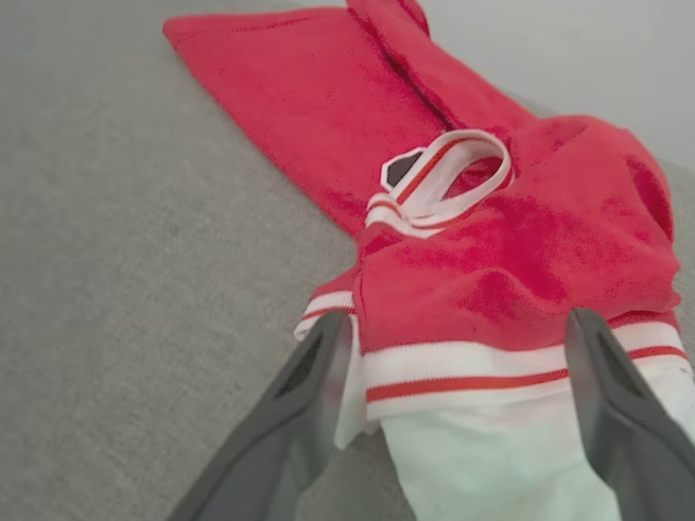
The straight-line distance between the point at (259, 214) and the sleeve at (511, 490) is 0.15 meters.
Out of the sleeve at (511, 490) and the jersey at (511, 268), closest to the camera is the sleeve.
By my estimate, the point at (35, 236) is 0.22 meters from the camera.
The distance from the point at (35, 236) to the jersey at (511, 268) is 0.18 meters.
In this photo, of the point at (486, 101) and the point at (205, 295), the one closer to the camera is the point at (205, 295).
